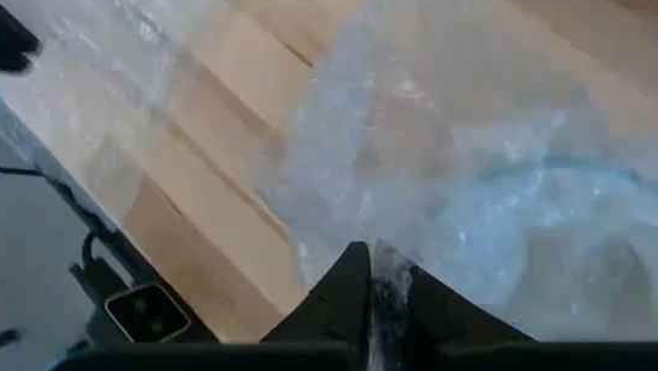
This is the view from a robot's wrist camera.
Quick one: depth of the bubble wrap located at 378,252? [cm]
9.5 centimetres.
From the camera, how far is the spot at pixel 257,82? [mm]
253 millimetres.
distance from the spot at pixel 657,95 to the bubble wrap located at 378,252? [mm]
175 millimetres.
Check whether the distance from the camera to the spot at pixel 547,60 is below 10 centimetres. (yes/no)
No.
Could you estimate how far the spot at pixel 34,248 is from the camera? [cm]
150.0 centimetres.
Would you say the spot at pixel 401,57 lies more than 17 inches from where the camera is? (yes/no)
No.
